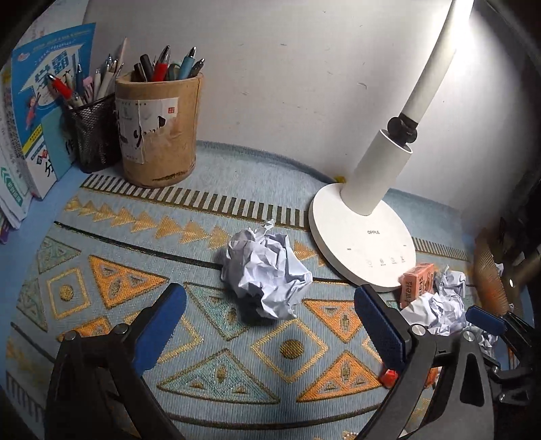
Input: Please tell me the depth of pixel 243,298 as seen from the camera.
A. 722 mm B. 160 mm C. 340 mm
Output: B. 160 mm
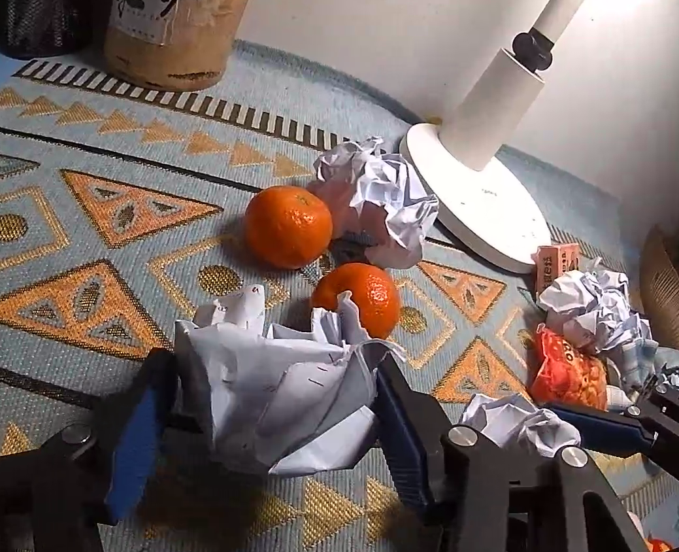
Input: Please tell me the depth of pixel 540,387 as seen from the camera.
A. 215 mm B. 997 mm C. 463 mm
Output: A. 215 mm
